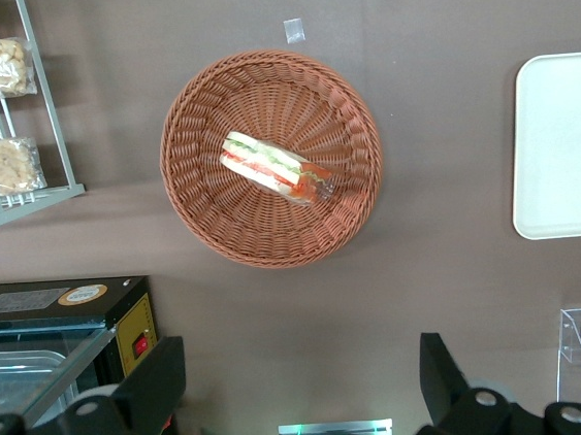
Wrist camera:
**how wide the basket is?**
29.5 centimetres

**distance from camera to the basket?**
57.3 centimetres

